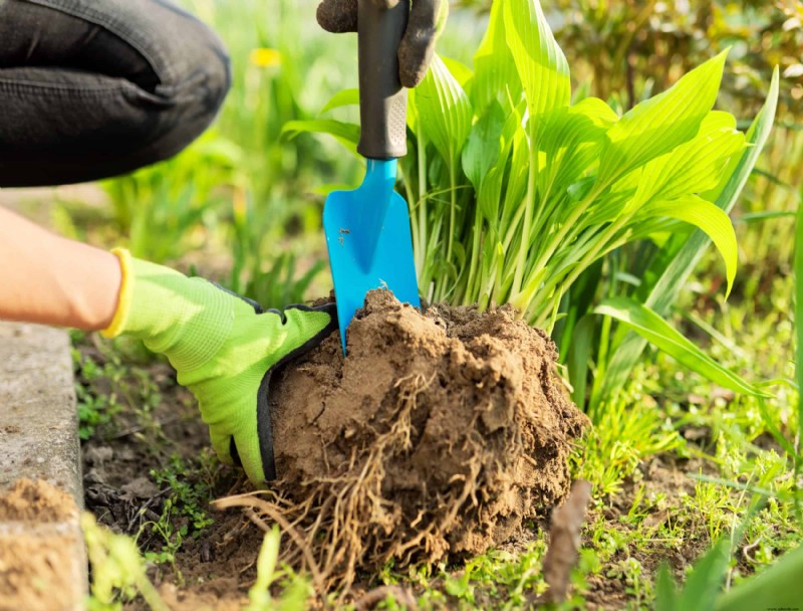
- What depth does the camera see the broad green leaf located at (697, 240) at? Measure in mm.
= 939
- How far is the green gardening glove located at (218, 352) away from the broad green leaf located at (697, 240)? Measure in mm.
= 395
- How wide is the green gardening glove from the gripper's point of view? Measure in mm.
= 122
- How far away does the green gardening glove sit from the point where this was shot? Measure in mm.
= 825
